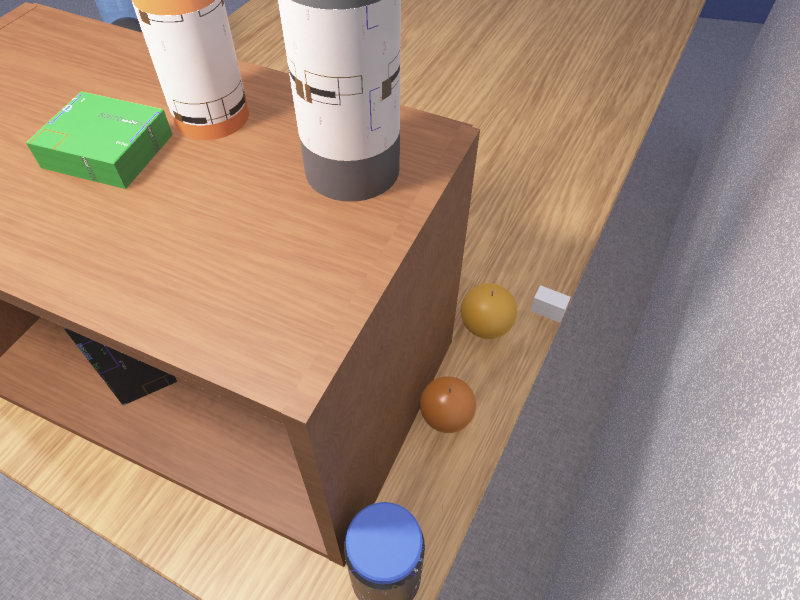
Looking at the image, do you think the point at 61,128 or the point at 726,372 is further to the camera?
the point at 726,372

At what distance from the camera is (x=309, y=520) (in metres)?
0.633

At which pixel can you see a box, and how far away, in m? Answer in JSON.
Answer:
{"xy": [101, 139], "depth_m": 0.470}

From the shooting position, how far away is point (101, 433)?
690 mm

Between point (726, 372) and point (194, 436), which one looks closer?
point (726, 372)

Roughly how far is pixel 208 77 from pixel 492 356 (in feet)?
1.545

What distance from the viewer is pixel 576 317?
169.0cm

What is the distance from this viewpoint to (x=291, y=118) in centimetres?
53.0

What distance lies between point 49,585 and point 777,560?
1398mm

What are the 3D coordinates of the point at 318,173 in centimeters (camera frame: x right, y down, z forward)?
(-6.1, -9.4, 45.6)

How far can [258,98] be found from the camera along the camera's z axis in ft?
1.796

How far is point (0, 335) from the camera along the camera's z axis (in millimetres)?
739

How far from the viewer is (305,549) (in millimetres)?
632

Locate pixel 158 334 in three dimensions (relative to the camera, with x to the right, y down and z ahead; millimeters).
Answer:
(-156, 22, 394)

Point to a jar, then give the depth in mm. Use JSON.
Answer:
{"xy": [384, 553], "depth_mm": 508}

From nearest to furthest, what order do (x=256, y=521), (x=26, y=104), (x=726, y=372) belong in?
(x=26, y=104) → (x=726, y=372) → (x=256, y=521)

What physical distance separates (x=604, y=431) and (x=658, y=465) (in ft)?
2.432

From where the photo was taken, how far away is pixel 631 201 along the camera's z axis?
1.968 meters

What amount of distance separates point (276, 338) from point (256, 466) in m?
0.326
